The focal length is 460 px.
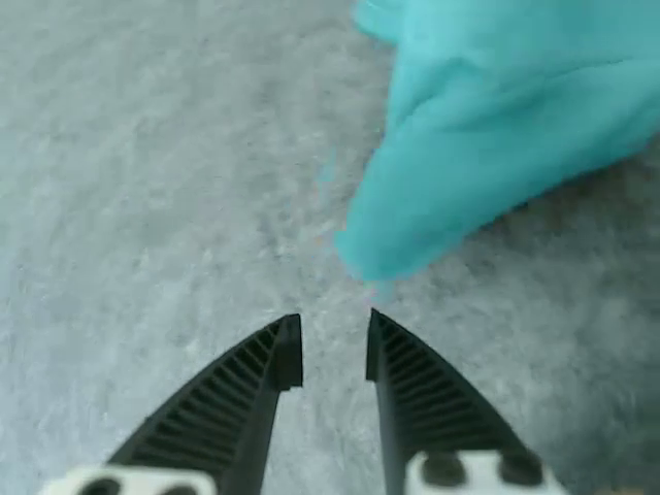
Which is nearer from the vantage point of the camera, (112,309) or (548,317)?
(548,317)

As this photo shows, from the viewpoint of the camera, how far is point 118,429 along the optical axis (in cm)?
25.4

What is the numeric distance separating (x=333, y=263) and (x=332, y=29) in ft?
0.35

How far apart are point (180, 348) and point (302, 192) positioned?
10.3cm

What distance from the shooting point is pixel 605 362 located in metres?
0.18

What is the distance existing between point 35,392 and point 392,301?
0.22 meters

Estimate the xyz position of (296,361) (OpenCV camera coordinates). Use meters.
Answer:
(-0.008, 0.030, 0.124)

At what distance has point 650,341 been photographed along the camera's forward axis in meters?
0.18

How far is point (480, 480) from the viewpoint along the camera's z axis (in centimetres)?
7.4

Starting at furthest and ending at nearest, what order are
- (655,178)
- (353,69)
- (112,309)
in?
(112,309) > (353,69) > (655,178)

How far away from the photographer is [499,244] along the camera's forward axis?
0.19 meters

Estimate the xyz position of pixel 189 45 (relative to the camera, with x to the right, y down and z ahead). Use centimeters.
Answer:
(-7.0, -10.2, 23.6)

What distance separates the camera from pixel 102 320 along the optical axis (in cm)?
25.5

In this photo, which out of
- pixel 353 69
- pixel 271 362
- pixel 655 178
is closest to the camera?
pixel 271 362

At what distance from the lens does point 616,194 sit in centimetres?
18.2

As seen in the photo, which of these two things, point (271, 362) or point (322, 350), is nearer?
point (271, 362)

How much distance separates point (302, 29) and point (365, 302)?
13.1 cm

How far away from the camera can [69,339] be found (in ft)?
0.86

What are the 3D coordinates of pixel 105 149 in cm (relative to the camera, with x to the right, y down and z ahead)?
(-12.0, -5.4, 25.2)

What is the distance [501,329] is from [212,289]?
0.14m

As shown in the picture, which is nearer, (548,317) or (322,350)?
(548,317)

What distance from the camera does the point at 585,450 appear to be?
0.609ft

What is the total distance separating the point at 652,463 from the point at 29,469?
0.32 m
